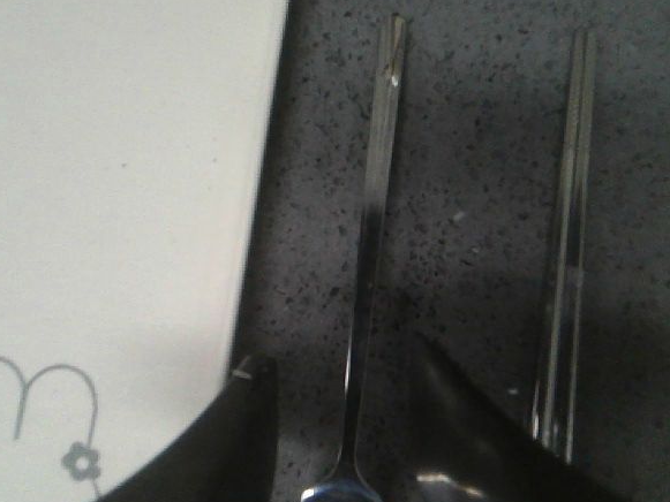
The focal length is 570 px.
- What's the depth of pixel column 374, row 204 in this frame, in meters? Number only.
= 0.178
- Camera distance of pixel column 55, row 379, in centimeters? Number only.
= 17.6
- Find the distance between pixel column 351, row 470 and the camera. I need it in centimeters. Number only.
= 16.6
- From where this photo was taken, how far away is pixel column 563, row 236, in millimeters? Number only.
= 175
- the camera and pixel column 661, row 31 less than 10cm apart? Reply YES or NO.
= NO
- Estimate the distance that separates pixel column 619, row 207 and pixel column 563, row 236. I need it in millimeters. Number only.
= 20
